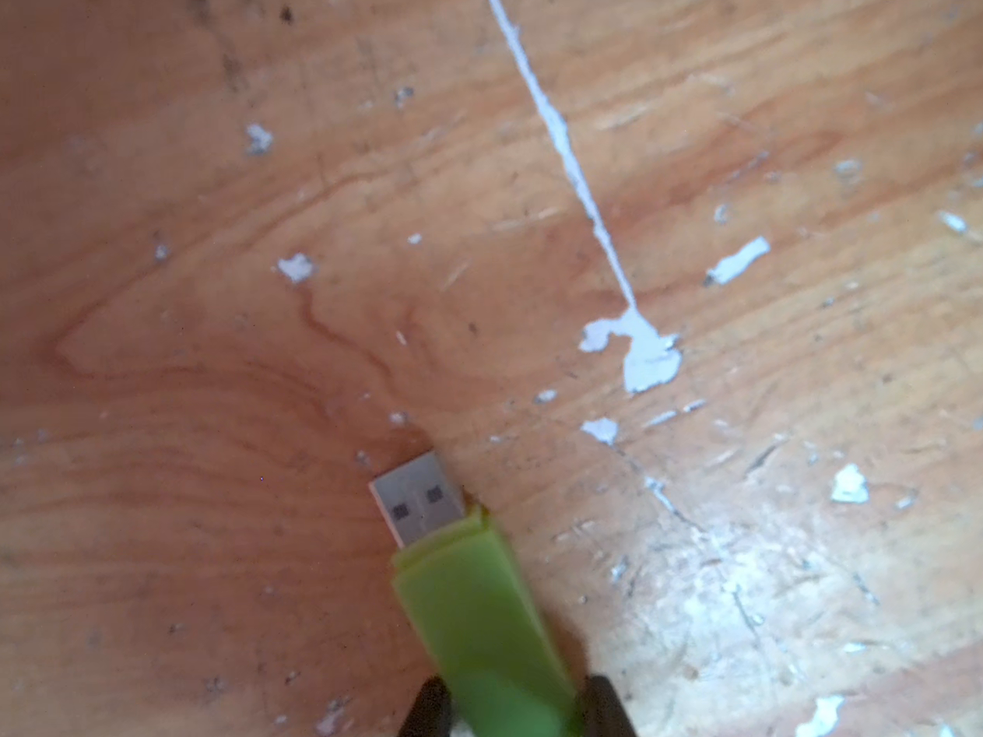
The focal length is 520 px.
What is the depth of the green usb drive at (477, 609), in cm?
8.5
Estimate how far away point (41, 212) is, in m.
0.08
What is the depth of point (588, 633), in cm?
9.3
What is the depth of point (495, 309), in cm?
8.2
